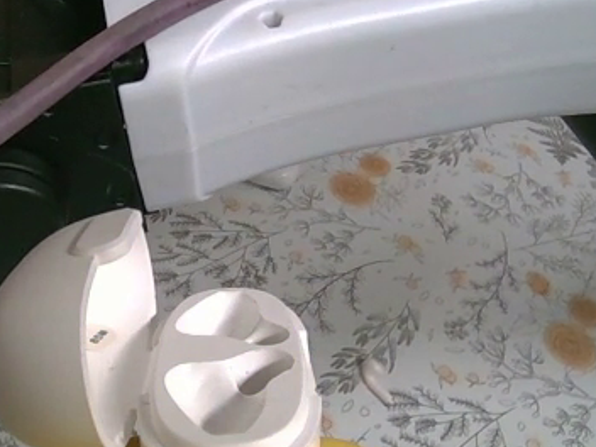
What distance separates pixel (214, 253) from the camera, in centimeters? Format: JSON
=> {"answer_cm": 48.3}
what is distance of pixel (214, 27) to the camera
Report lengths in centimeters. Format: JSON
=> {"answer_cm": 16.7}
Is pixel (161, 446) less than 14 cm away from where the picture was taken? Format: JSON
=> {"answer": true}
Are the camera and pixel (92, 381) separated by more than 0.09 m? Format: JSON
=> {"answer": false}
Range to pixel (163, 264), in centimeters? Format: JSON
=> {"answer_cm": 46.6}
